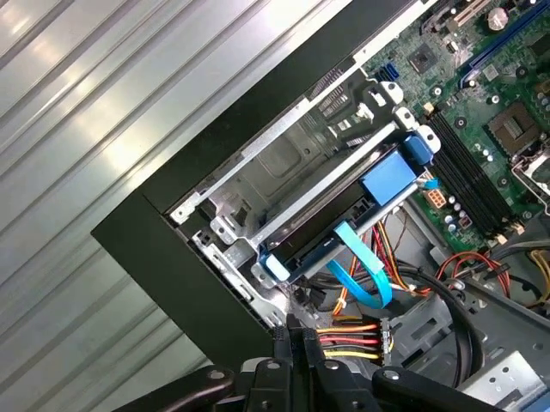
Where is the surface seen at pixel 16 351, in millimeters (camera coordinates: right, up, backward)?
(-283, -154, -368)

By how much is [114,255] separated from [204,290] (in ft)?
0.169

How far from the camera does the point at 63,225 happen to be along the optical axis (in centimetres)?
35.4

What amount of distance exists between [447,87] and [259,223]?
0.231 meters

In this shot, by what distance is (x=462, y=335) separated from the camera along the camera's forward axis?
268 millimetres

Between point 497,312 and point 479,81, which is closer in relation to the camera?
point 497,312

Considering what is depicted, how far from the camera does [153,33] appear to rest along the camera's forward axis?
13.07 inches

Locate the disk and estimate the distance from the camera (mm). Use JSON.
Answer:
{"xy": [331, 221], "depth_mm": 202}

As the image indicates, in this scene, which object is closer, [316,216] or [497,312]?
[316,216]

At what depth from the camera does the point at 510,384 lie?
20.9 centimetres

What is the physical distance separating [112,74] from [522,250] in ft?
1.474

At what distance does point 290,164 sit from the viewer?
1.143ft

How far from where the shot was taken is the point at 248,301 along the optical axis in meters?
0.191

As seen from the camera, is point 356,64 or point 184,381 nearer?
point 184,381

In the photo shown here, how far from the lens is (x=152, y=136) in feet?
1.132

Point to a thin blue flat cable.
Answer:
[371,257]

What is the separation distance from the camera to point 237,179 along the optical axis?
34.7cm

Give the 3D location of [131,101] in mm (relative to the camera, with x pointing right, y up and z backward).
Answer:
(-145, 110, -340)

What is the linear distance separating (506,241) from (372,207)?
24.2 cm
